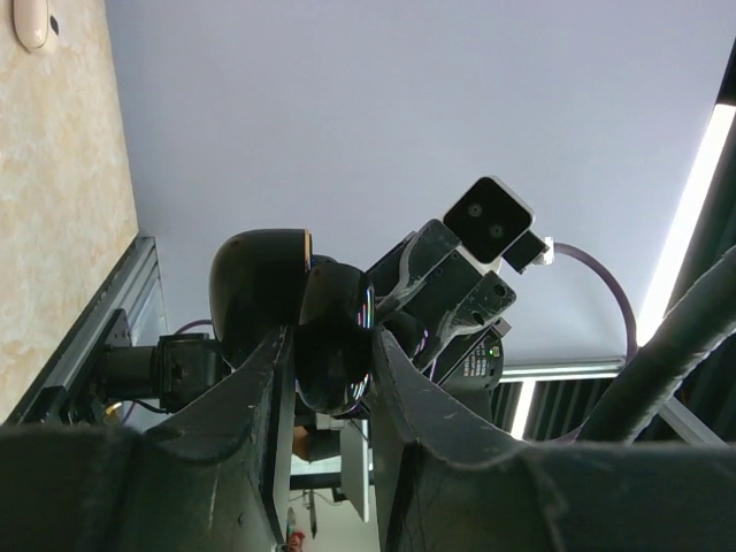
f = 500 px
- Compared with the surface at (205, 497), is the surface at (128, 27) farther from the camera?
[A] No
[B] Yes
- [B]
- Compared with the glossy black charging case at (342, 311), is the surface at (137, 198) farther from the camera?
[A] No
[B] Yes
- [B]
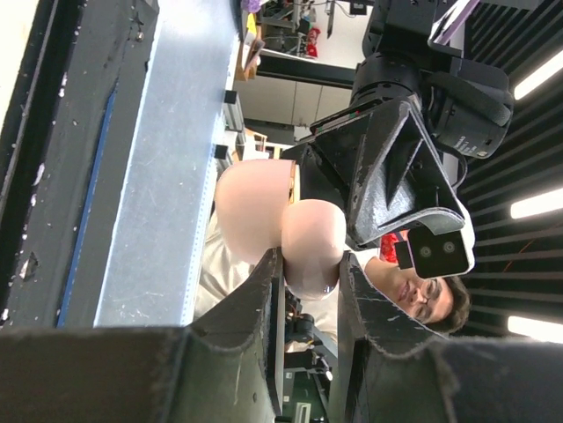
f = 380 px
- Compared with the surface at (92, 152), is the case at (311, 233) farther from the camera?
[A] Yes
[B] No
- [B]
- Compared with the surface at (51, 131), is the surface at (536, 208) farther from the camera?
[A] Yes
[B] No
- [A]
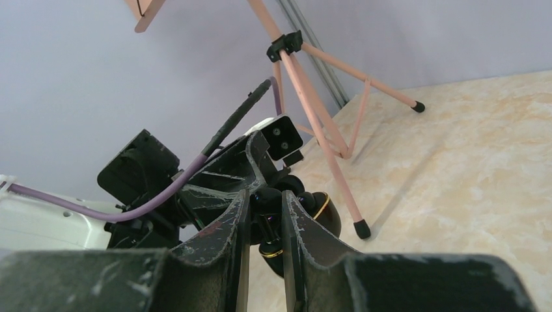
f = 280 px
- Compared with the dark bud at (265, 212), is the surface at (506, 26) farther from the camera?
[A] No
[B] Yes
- [B]
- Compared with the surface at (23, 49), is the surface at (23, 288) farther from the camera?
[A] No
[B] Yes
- [A]
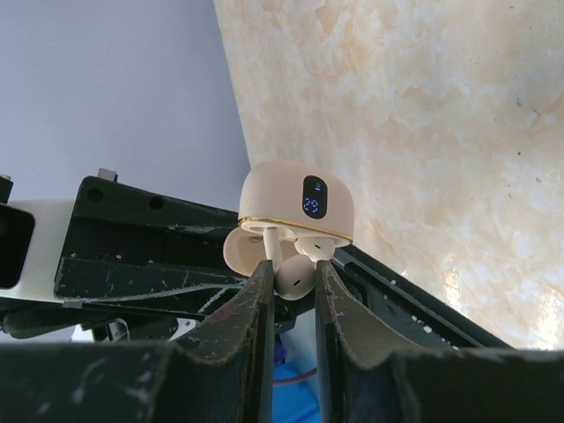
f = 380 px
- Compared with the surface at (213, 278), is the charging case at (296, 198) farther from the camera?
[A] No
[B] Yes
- [A]
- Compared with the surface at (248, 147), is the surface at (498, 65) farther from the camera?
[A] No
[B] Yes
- [A]
